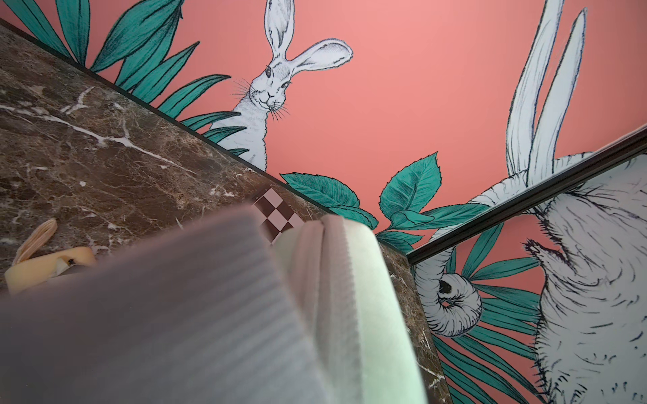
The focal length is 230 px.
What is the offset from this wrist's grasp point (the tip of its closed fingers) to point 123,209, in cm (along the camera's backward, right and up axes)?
(-18.5, -24.1, 3.5)

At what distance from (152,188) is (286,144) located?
262mm

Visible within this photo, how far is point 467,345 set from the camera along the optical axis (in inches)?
23.20

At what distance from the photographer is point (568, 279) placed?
0.500 metres

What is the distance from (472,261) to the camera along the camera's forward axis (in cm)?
66.6

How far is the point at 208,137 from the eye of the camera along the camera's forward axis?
480 mm

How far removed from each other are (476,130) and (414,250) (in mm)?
432

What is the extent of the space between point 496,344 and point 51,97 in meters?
0.938

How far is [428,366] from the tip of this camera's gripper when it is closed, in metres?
0.577

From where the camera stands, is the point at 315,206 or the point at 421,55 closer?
the point at 421,55

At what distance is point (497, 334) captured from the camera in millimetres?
553

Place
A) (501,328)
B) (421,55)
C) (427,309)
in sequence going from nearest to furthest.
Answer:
(421,55) → (501,328) → (427,309)

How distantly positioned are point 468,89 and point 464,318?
552mm

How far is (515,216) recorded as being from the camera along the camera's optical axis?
2.062 ft

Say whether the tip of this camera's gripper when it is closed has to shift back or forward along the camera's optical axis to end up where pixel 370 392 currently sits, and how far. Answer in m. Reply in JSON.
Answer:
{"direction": "back", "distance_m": 0.037}

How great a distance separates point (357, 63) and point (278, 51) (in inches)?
5.35

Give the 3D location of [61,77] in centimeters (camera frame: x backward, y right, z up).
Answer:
(-31.6, -35.8, 15.5)

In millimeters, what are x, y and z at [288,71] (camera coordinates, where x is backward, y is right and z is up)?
(-405, -51, 209)

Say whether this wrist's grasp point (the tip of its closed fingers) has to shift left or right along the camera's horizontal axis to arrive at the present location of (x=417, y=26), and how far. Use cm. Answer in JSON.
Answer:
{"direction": "right", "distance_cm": 16.0}

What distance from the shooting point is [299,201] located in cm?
52.7

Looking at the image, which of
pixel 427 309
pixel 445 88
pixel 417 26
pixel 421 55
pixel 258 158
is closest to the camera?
pixel 417 26

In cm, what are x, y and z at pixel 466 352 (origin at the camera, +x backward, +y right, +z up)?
(-58.4, 38.5, -37.9)

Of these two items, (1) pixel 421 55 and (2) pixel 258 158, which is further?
(2) pixel 258 158

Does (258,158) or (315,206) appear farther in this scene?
(315,206)

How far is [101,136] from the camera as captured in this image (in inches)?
12.16

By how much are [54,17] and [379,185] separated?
2.114ft

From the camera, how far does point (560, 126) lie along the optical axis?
19.23 inches
